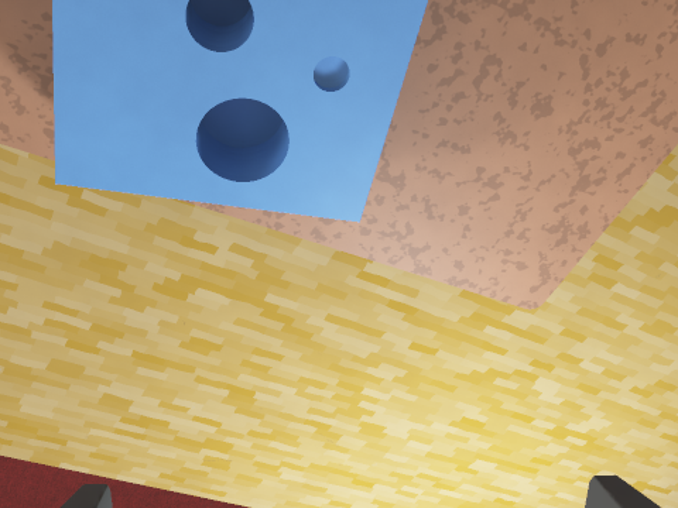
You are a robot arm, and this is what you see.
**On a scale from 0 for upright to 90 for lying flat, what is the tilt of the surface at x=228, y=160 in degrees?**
0°

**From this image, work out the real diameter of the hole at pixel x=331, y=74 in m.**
0.020 m

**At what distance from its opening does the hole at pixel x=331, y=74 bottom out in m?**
0.005 m

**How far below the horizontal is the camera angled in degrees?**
52°

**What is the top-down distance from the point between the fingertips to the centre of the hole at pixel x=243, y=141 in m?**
0.067 m

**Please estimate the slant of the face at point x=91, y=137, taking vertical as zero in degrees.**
90°

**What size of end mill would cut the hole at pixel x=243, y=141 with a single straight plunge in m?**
0.053 m

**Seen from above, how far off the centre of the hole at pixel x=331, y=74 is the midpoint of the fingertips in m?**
0.040 m

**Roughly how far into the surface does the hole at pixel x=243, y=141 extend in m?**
0.043 m

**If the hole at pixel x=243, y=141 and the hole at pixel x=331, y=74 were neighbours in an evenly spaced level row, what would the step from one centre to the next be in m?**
0.062 m

